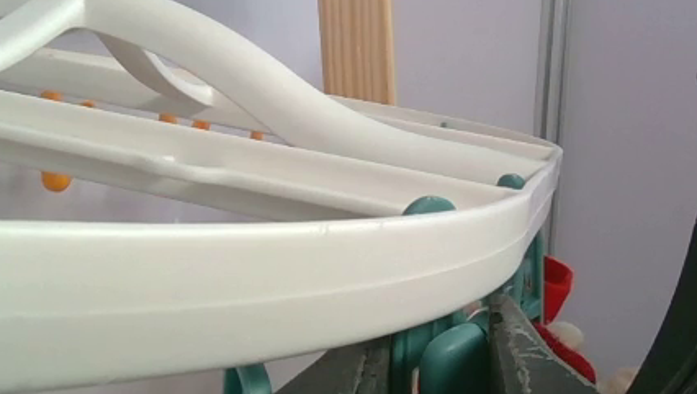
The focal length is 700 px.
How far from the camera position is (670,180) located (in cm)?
83.5

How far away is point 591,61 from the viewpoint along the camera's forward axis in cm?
88.8

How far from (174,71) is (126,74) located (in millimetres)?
24

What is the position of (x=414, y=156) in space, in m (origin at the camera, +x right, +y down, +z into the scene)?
(0.022, -0.013, 0.223)

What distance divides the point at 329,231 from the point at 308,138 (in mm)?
144

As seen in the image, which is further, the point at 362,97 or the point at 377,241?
the point at 362,97

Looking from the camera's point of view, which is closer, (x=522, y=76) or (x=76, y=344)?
(x=76, y=344)

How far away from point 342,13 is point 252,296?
40.7 cm

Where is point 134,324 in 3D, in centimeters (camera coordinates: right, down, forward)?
(-2.2, 1.3, 7.7)

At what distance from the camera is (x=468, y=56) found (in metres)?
0.804

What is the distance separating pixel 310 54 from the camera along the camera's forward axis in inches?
25.59

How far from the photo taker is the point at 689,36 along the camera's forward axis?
0.796 meters

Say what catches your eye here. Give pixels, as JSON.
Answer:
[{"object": "hanger", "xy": [162, 273]}]

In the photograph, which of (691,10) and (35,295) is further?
(691,10)

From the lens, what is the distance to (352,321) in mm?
95

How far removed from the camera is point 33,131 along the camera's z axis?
0.173 meters

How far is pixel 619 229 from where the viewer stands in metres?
0.891
